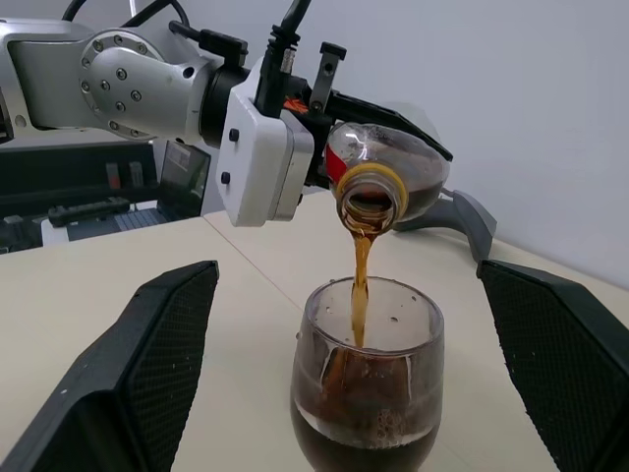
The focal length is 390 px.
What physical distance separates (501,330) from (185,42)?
213 millimetres

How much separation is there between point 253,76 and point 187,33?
0.07 meters

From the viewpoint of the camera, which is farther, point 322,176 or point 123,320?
point 322,176

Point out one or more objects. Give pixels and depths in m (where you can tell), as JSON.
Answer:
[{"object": "drink", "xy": [363, 286]}, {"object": "glass", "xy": [367, 394]}, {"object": "bottle", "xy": [388, 177], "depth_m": 0.164}]

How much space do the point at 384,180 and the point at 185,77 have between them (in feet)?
0.37

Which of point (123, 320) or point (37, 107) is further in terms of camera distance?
point (37, 107)

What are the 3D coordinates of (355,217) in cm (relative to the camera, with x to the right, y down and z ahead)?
(2.0, -0.8, 17.0)

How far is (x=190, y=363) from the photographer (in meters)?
0.08

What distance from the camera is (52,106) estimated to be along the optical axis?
21.3cm

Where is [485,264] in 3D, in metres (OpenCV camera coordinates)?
(0.045, 0.007, 0.099)

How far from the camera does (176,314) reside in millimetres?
72

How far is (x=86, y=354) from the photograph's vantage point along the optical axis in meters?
0.06

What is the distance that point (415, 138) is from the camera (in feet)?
0.64

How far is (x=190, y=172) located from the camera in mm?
908

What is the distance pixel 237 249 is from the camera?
0.58 m

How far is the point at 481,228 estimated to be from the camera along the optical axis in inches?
20.97

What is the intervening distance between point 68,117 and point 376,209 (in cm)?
18.3

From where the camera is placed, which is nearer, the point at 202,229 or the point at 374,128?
the point at 374,128
